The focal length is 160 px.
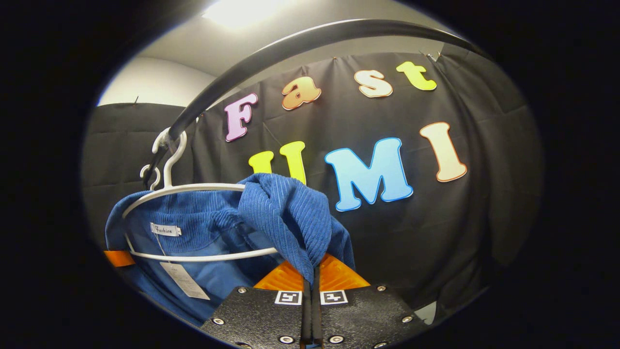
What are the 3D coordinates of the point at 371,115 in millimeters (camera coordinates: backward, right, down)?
(-641, 287, -337)

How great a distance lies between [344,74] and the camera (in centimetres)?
67.6

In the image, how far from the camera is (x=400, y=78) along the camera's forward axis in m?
0.57

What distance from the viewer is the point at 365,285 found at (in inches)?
2.90

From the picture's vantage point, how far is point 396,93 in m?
0.59

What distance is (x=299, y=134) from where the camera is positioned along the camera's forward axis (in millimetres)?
751

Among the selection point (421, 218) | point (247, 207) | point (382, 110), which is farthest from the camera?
point (382, 110)

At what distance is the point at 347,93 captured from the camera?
67.4 centimetres

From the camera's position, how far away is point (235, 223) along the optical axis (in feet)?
0.53

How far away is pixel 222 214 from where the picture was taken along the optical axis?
0.16 meters

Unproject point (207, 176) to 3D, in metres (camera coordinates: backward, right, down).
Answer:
(-0.824, -0.655, -0.016)

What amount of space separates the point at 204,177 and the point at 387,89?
1210mm

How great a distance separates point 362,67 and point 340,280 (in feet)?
3.35

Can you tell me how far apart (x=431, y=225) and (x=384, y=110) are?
25.74 inches

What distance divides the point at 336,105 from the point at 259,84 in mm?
619

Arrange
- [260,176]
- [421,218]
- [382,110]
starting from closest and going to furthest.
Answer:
[260,176], [421,218], [382,110]

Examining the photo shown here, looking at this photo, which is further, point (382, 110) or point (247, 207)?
point (382, 110)

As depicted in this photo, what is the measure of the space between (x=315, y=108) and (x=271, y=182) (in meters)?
0.72

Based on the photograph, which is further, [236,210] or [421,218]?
[421,218]

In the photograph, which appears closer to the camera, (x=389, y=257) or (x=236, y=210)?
(x=236, y=210)

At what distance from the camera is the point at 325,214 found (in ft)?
0.44

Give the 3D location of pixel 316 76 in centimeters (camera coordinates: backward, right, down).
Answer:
(-72.6, 2.9, -67.9)

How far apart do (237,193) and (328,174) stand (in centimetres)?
56.1
